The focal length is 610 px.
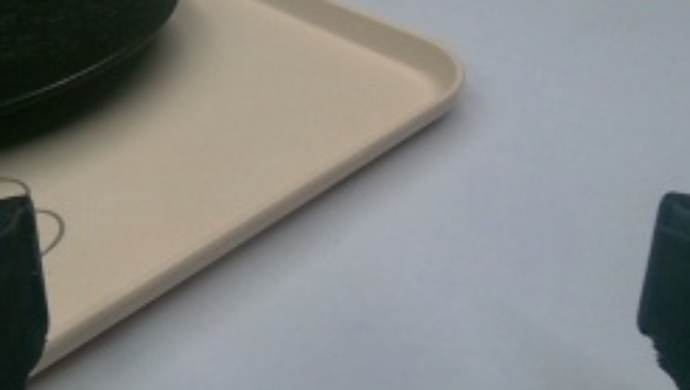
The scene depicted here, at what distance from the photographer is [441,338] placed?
15.8 centimetres

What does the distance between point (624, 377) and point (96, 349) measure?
0.126 meters

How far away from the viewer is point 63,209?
179mm

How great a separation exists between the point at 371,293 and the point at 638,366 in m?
0.065

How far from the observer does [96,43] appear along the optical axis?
0.235m

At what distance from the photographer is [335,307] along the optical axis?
0.537 feet

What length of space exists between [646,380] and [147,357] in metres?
0.118

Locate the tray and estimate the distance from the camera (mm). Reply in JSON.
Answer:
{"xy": [323, 74], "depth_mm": 249}

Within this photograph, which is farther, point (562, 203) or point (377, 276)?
point (562, 203)

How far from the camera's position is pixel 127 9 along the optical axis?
0.257m

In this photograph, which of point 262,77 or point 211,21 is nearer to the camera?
point 262,77

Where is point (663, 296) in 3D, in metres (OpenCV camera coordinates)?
(0.043, 0.014, 0.087)

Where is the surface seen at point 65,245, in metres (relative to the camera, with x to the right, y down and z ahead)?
(-0.080, 0.014, 0.167)

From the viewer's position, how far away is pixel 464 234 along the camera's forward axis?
188 millimetres

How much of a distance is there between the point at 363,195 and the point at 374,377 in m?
0.067

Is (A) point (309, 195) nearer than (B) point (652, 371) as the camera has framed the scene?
No

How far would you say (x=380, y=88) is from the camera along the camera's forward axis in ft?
0.794

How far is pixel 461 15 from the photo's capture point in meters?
0.308
